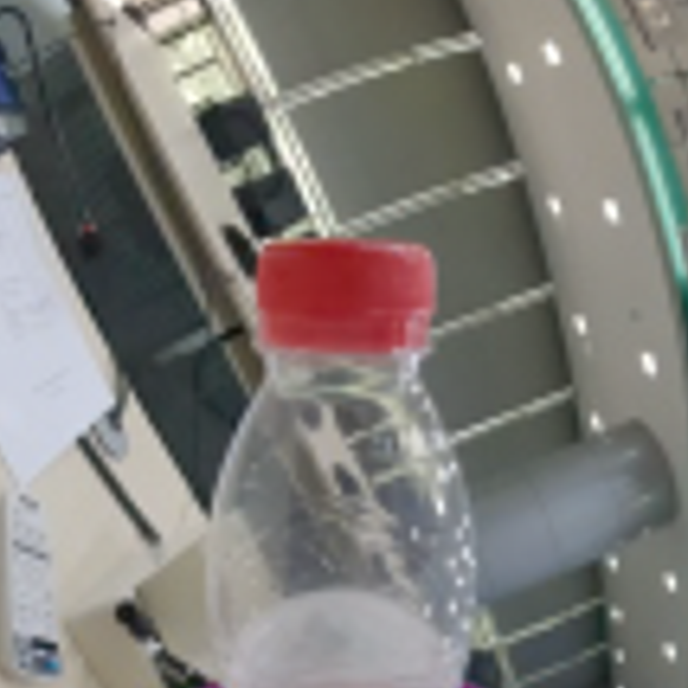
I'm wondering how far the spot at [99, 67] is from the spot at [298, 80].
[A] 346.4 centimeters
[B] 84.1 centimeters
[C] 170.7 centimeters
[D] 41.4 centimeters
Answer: [A]
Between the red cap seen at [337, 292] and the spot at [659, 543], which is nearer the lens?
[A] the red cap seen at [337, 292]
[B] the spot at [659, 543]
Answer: [A]
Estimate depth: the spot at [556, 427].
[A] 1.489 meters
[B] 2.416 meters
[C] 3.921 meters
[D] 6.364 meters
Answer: [D]
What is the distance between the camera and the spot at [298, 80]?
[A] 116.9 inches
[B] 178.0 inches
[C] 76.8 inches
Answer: [B]
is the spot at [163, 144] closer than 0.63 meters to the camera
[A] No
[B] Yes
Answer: [A]
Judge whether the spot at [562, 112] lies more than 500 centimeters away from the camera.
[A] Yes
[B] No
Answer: [B]
